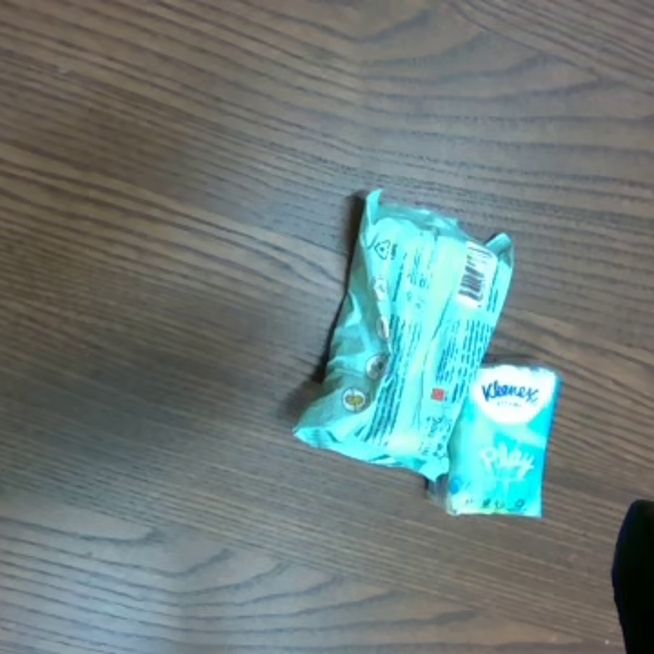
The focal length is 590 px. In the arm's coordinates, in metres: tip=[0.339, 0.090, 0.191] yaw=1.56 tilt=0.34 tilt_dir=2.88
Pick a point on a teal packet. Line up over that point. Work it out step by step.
Teal packet: at (427, 275)
Going straight down, the gripper lands at: (229, 347)
Error right in the picture ≈ 0.090 m
Error up in the picture ≈ 0.037 m
Picture right, in the arm's axes = (cos(yaw), sin(yaw)) = (cos(1.56), sin(1.56)) = (0.011, 1.000)
Picture up, in the arm's axes = (-sin(yaw), cos(yaw)) = (-1.000, 0.011)
Move = error right · picture right + error up · picture up = 0.090 · (0.011, 1.000) + 0.037 · (-1.000, 0.011) = (-0.036, 0.090) m
New position = tip + move = (0.339, 0.090) + (-0.036, 0.090) = (0.303, 0.180) m
Distance to move = √((-0.036)² + 0.090²) = 0.097 m
Already lined up (within 0.02 m)? 0.097 ≥ 0.02, so no
